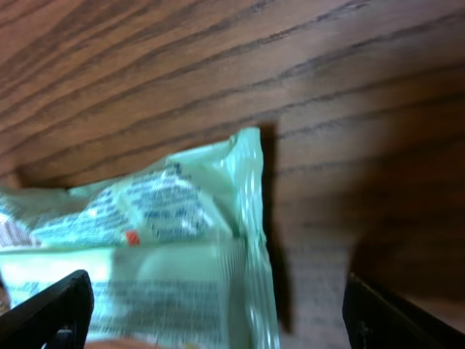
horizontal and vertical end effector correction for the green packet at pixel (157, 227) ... 18 millimeters to the left, 15 millimeters up
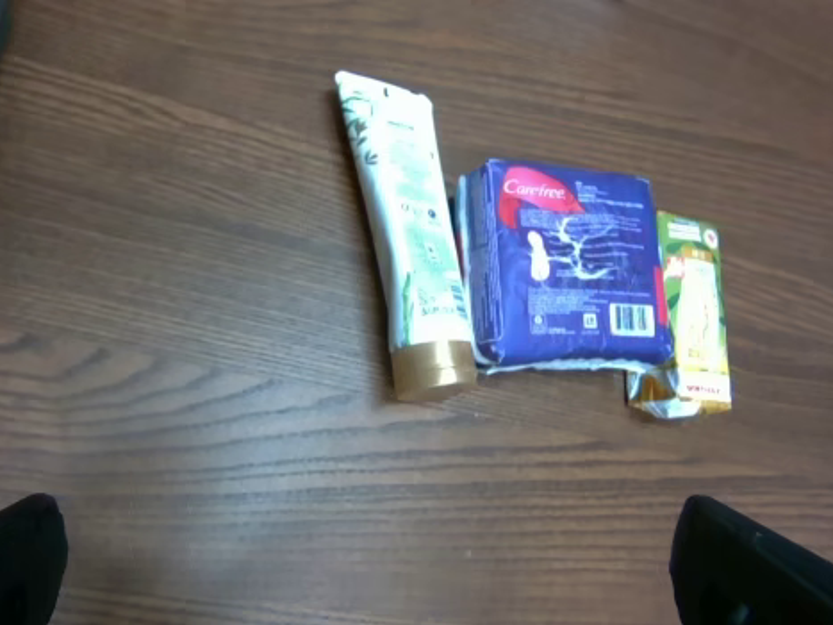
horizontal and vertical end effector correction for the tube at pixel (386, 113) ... 17 millimeters to the right, 30 millimeters up
